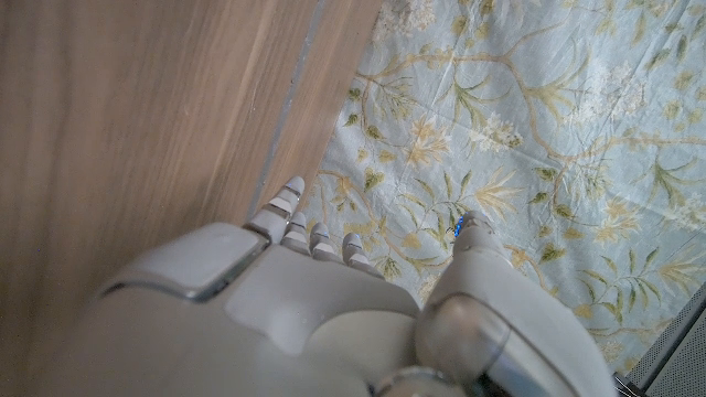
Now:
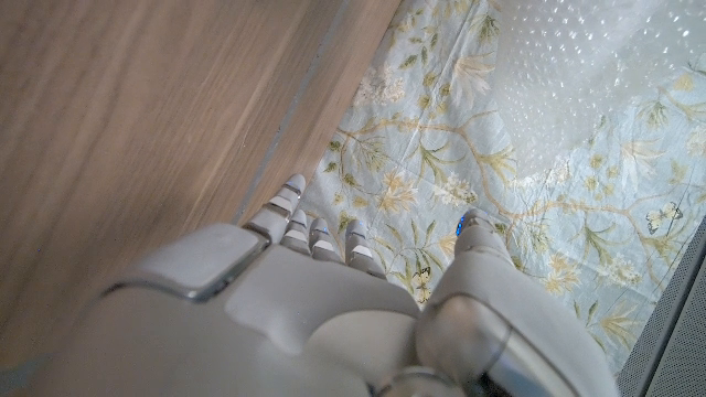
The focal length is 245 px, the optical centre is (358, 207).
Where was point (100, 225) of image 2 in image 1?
[104, 228]
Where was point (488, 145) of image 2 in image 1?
[539, 73]
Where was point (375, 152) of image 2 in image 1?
[401, 97]
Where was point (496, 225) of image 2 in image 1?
[545, 171]
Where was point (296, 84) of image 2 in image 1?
[306, 19]
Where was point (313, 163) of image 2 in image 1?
[333, 118]
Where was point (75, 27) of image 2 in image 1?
out of view
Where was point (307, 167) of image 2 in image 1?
[326, 123]
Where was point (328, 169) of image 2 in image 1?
[349, 122]
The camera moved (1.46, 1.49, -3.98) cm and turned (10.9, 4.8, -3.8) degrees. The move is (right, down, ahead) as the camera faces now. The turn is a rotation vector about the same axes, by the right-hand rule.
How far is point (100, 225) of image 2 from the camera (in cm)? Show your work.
Same point in image 1: (104, 228)
Lens distortion: small
Corrected for the turn = (104, 228) rotated by (-10.9, -4.8, 3.8) degrees = (46, 261)
Parallax in x = 46 - 100 = -54 px
Pixels from centre = 46 - 358 = -312 px
Depth = (focal length · move right - pixels from centre · move ahead) / parallax = (245 · 1.46 - (-312) · (-3.98)) / (-54) = (357.7 - 1241.76) / (-54) = -884.06 / (-54) = 16.4 cm
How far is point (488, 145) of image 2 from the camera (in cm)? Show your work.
Same point in image 1: (539, 73)
Lens distortion: small, but non-square pixels can throw off triangulation
Estimated depth ≈ 57.0 cm
